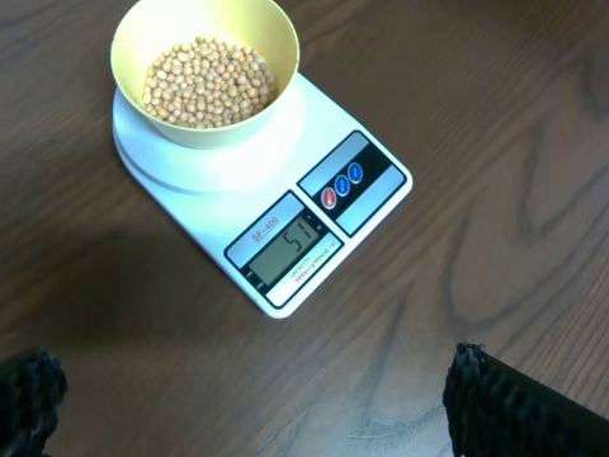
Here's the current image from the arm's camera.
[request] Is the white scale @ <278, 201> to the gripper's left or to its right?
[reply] right
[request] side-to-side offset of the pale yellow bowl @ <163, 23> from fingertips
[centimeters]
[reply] left: 6.7 cm
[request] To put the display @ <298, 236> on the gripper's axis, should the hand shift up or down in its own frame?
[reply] down
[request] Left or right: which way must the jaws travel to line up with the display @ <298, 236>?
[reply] right
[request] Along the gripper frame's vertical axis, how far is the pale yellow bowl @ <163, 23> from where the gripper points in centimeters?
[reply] up: 7.5 cm
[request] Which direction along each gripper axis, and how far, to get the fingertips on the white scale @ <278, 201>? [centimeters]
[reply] right: 1.5 cm, down: 3.9 cm, forward: 20.1 cm
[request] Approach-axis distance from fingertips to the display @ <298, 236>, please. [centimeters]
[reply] 18.6 cm
